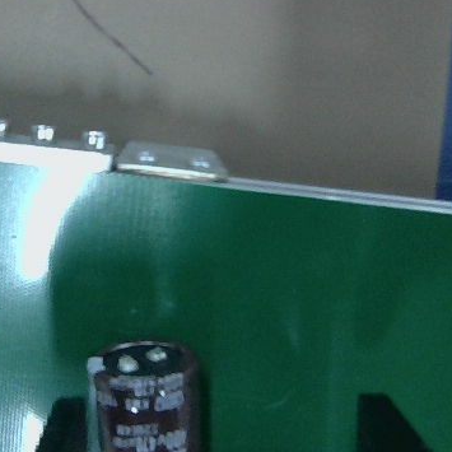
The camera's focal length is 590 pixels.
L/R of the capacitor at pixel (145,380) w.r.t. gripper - Left.
